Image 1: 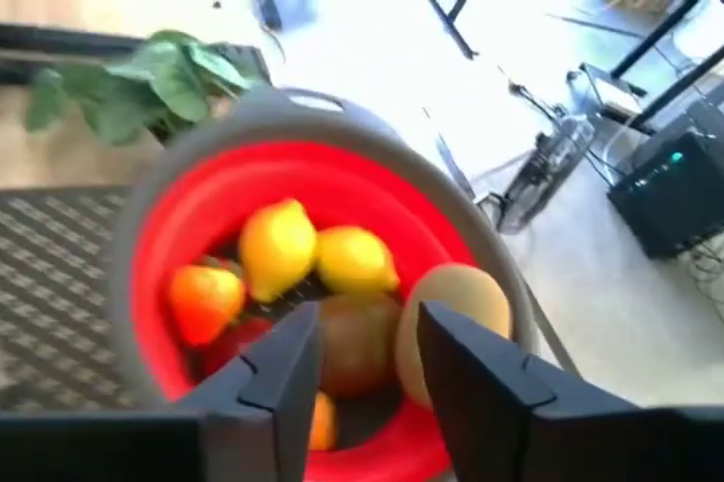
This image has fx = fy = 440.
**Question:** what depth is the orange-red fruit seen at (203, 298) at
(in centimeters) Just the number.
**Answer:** 19.6

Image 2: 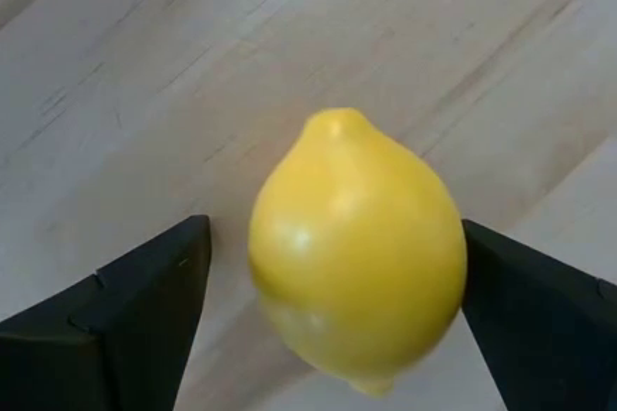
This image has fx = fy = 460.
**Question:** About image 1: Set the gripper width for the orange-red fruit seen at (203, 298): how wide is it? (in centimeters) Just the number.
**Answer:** 3.4

